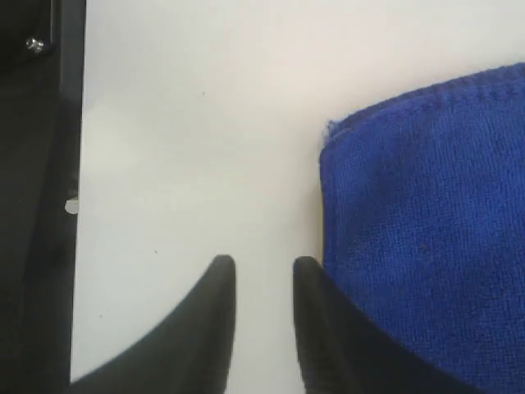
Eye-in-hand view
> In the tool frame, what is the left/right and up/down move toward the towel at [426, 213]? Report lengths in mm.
Right 58 millimetres and up 11 millimetres
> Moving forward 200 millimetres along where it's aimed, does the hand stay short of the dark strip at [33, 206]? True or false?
False
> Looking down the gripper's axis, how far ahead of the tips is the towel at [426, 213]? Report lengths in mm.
Approx. 31 millimetres
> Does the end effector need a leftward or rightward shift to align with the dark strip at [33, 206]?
Left
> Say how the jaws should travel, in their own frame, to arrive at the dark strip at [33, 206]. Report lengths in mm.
Left 141 millimetres, down 30 millimetres and forward 131 millimetres
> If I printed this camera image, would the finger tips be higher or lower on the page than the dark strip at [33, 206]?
Lower
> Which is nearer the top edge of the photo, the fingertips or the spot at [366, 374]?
The fingertips
